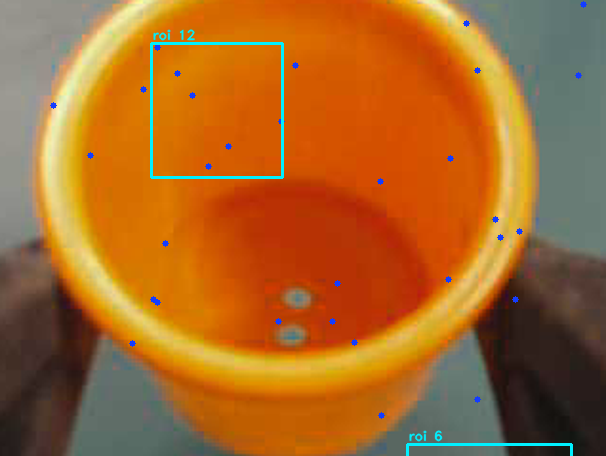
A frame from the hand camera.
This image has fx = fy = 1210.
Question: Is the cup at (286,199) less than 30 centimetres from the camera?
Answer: Yes

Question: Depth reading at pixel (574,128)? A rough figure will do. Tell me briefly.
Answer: Its depth is about 24 centimetres.

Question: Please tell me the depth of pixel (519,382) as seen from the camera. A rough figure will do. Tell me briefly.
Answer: Looks like 14 centimetres.

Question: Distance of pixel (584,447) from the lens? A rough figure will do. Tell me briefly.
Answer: It's roughly 13 centimetres from the lens.

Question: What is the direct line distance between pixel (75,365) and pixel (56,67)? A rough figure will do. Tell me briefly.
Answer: The distance is about 10 centimetres.

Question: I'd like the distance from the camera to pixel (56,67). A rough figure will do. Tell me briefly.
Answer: About 24 centimetres.

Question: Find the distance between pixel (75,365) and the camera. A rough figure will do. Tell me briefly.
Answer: Maybe 15 centimetres.

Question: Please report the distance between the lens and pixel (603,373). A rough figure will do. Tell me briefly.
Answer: Close to 11 centimetres.

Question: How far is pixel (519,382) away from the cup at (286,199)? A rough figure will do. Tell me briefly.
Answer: approx 4 centimetres

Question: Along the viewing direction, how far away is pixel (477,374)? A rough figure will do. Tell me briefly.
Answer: 23 centimetres, roughly.

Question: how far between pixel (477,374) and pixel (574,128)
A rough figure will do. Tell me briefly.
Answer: Somewhere around 5 centimetres.

